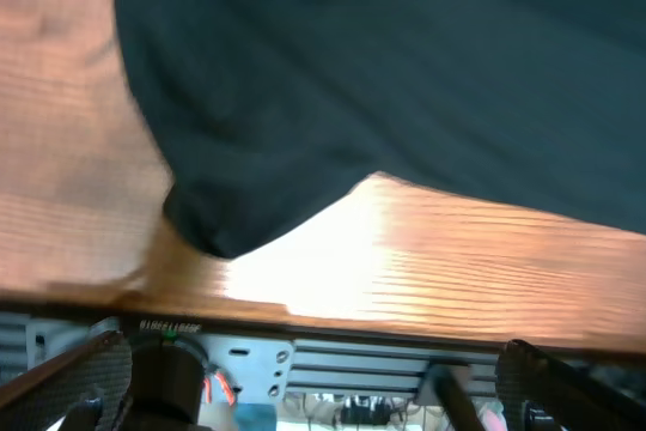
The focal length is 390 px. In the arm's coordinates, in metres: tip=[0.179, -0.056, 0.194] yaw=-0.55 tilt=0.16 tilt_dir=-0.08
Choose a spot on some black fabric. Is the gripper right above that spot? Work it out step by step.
Black fabric: pixel (515, 102)
Going straight down, the gripper lands at: (275, 160)
Offset right in the image: about 0.179 m
Offset up in the image: about 0.041 m
Image right, in the arm's axes = (cos(yaw), sin(yaw)) = (cos(-0.55), sin(-0.55)) = (0.853, -0.523)
Image up, in the arm's axes = (-sin(yaw), cos(yaw)) = (0.523, 0.853)
Move = offset right * image right + offset up * image up = 0.179 * (0.853, -0.523) + 0.041 * (0.523, 0.853) = (0.174, -0.059) m
New position = tip + move = (0.179, -0.056) + (0.174, -0.059) = (0.353, -0.115) m
Distance to move = sqrt(0.174^2 + (-0.059)^2) = 0.184 m
Lined up (within 0.02 m)? 0.184 >= 0.02, so no
